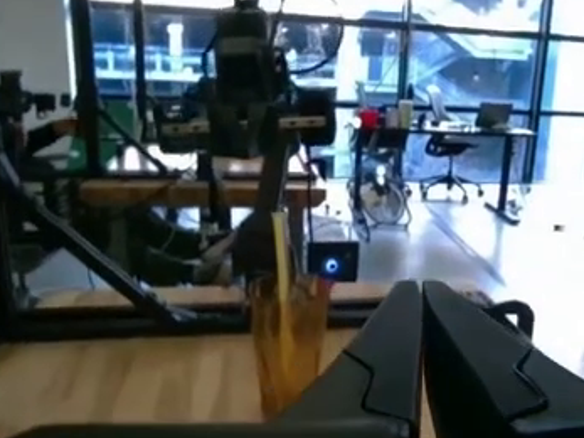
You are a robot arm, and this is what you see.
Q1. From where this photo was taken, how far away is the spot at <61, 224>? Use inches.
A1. That's 31.2 in.

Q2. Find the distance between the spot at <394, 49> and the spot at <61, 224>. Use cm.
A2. About 424.9 cm apart.

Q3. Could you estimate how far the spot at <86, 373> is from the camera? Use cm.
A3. About 73.9 cm from the camera.

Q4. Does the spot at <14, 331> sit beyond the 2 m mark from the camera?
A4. No

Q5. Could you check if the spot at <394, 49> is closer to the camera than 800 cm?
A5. Yes

